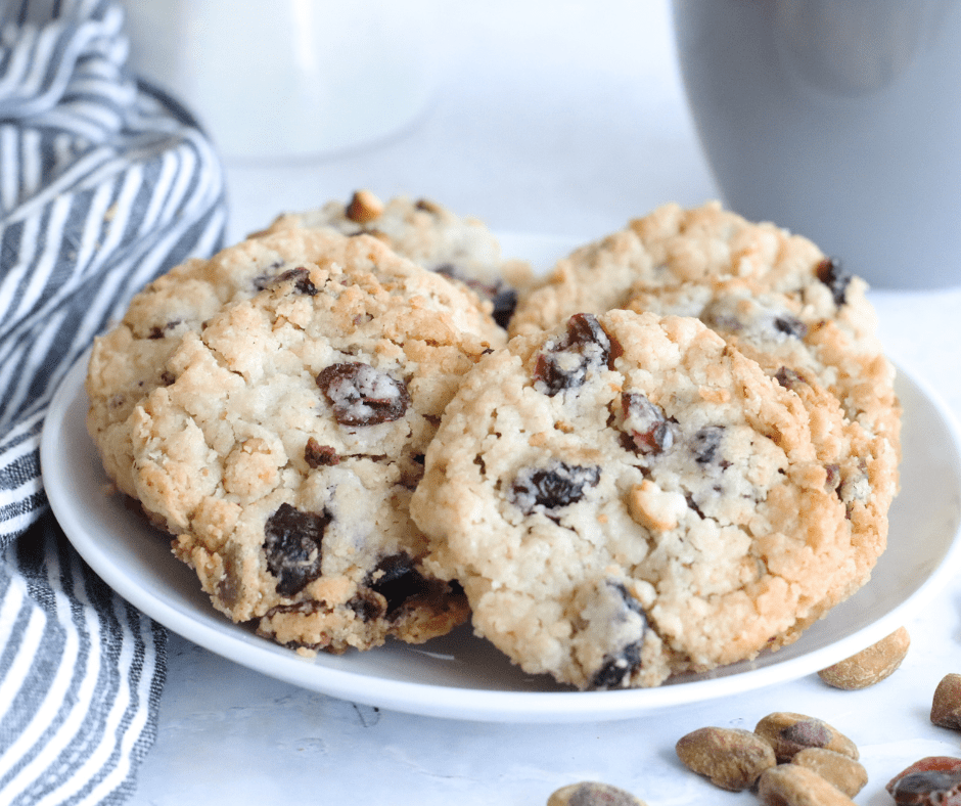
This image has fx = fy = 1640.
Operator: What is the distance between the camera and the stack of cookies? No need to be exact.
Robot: 11 inches.
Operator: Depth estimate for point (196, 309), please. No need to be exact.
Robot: About 12 inches.
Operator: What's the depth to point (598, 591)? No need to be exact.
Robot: It's about 10 inches away.
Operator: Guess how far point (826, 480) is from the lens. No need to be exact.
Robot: It's 11 inches away.
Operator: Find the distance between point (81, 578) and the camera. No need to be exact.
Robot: 12 inches, roughly.
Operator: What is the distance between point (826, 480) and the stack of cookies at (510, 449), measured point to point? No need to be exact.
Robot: roughly 2 inches
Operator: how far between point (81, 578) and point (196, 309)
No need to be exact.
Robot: I get 2 inches.
